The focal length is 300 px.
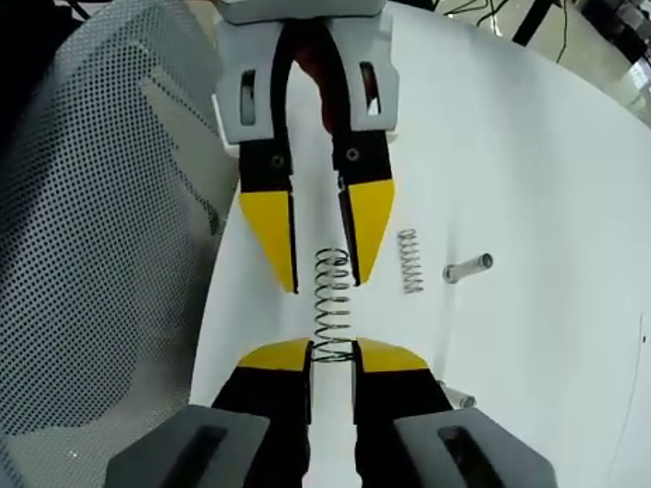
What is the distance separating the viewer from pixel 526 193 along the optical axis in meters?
0.268

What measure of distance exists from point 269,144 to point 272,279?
13.3 centimetres

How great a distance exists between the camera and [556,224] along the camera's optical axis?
0.261 metres

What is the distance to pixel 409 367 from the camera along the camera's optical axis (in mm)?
86

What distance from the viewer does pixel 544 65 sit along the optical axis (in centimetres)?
34.2

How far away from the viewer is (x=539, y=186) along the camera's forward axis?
0.893 feet

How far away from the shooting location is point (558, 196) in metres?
0.271

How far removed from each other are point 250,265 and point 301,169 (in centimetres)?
9.6

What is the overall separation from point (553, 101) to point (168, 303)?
55.5cm

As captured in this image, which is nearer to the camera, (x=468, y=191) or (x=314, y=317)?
(x=314, y=317)

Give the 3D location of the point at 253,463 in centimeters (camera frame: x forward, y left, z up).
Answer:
(4.6, 1.4, -4.4)

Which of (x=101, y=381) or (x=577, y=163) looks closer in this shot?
(x=101, y=381)

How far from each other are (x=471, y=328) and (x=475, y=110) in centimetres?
24.4

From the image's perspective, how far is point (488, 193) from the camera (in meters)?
0.264

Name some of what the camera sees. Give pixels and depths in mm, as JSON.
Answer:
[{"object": "loose spring", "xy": [408, 260], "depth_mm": 240}, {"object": "pin", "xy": [468, 266], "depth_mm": 202}]

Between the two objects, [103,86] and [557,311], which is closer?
[103,86]

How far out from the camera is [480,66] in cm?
32.0

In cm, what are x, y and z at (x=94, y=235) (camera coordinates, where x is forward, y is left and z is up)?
(15.0, 14.8, 0.1)
